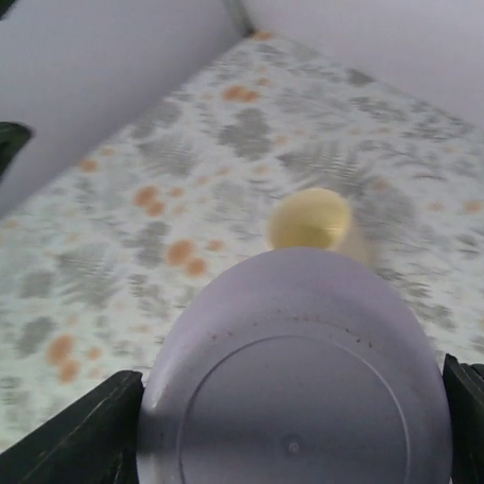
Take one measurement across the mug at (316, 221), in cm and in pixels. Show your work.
Actual size ≈ 9.4 cm
Opposite edges: (272, 214), (359, 229)
Size in pixels = √((359 - 272)² + (229 - 214)²) = 88 px
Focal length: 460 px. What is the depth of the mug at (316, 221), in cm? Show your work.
Depth = focal length × actual size / size in pixels = 460 × 9.4 / 88 = 49.1 cm
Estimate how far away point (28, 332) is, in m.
0.62
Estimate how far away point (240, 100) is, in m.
0.77
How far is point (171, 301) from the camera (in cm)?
56.9
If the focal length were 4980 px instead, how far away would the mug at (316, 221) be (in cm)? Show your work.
Depth = focal length × actual size / size in pixels = 4980 × 9.4 / 88 = 532.0 cm
